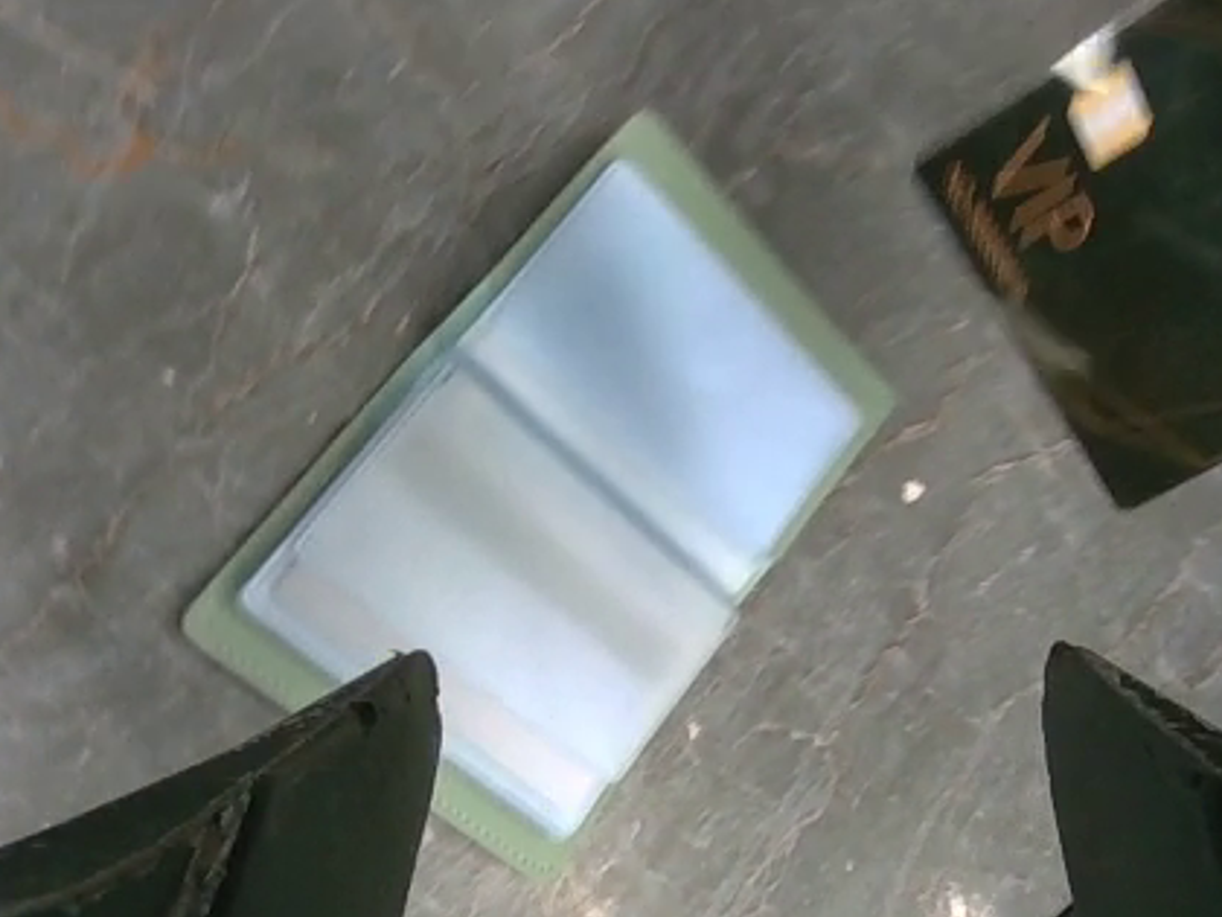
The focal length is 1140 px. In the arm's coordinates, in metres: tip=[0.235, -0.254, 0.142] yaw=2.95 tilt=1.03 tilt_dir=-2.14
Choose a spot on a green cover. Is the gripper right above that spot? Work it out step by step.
Green cover: at (216, 621)
Where the gripper would land: (452, 651)
Gap right in the image: about -0.047 m
Gap up in the image: about 0.007 m
Image right, in the arm's axes = (cos(yaw), sin(yaw)) = (cos(2.95), sin(2.95)) = (-0.982, 0.190)
Image up, in the arm's axes = (-sin(yaw), cos(yaw)) = (-0.190, -0.982)
Move = gap right * image right + gap up * image up = -0.047 * (-0.982, 0.190) + 0.007 * (-0.190, -0.982) = (0.045, -0.016) m
New position = tip + move = (0.235, -0.254) + (0.045, -0.016) = (0.280, -0.270) m
Distance to move = sqrt(0.045^2 + (-0.016)^2) = 0.048 m
Lined up (within 0.02 m)? 0.048 >= 0.02, so no
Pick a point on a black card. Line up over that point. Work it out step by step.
Black card: at (1173, 283)
Where the gripper would land: (452, 651)
Gap right in the image: about 0.068 m
Gap up in the image: about 0.059 m
Image right, in the arm's axes = (cos(yaw), sin(yaw)) = (cos(2.95), sin(2.95)) = (-0.982, 0.190)
Image up, in the arm's axes = (-sin(yaw), cos(yaw)) = (-0.190, -0.982)
Move = gap right * image right + gap up * image up = 0.068 * (-0.982, 0.190) + 0.059 * (-0.190, -0.982) = (-0.078, -0.045) m
New position = tip + move = (0.235, -0.254) + (-0.078, -0.045) = (0.157, -0.299) m
Distance to move = sqrt((-0.078)^2 + (-0.045)^2) = 0.090 m
Lined up before moving (within 0.02 m)? 0.090 >= 0.02, so no
